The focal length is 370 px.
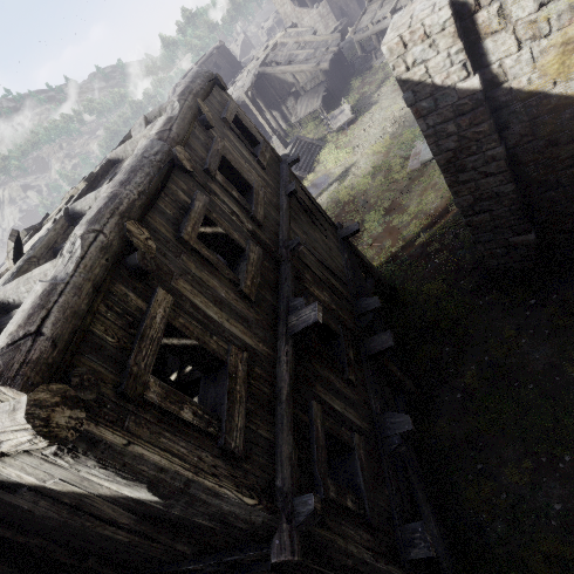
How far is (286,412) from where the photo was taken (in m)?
4.55

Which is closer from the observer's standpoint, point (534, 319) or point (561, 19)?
point (561, 19)

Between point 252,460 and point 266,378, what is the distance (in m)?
1.18

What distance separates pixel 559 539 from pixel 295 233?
7371 mm

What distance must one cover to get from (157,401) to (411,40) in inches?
312

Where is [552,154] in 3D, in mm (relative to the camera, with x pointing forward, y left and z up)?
(8503, -5618, 2780)

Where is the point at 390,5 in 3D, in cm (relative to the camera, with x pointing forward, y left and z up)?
(2936, -742, 2028)

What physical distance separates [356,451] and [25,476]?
4329mm

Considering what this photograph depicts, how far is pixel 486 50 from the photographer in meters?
7.54

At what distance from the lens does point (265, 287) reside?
615cm

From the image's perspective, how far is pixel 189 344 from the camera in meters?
4.09

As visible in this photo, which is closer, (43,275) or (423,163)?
(43,275)

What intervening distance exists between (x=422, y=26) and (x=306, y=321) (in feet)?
19.5

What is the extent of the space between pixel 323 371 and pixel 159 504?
12.0 ft

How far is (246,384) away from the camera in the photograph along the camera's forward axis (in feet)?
14.1

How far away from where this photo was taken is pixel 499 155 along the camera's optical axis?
8.62 meters

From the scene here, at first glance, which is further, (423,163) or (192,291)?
(423,163)

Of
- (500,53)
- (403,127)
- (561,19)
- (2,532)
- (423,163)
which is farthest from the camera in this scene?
(403,127)

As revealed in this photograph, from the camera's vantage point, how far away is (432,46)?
7.53 metres

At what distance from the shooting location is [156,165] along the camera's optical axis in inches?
206

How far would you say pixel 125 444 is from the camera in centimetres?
280

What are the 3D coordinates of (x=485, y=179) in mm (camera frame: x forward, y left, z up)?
(9186, -4596, 2447)

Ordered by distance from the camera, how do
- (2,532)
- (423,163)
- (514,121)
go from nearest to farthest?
(2,532) < (514,121) < (423,163)
